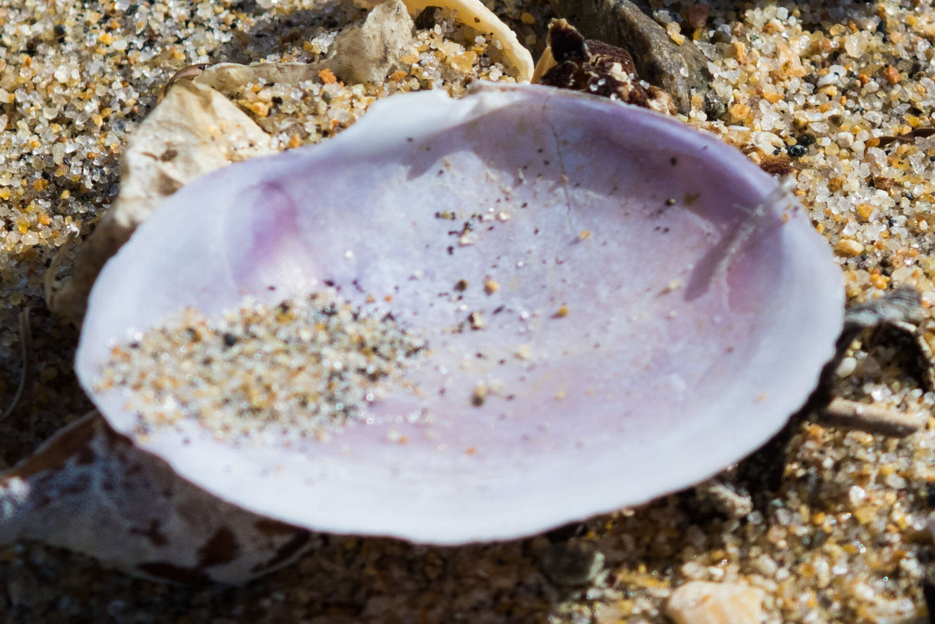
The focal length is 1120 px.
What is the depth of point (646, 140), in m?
0.07
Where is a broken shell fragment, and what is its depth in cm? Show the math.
Location: (407, 265)
Opposite edges: (81, 338), (839, 293)
Size in the image = sqrt((839 - 81)^2 + (338 - 293)^2) = 759 px
Actual size: about 4.5 cm
Distance from the camera = focal length * actual size / size in the image = 1120 * 4.5 / 759 = 6.6 cm
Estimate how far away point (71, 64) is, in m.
0.09
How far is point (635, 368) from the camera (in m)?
0.07
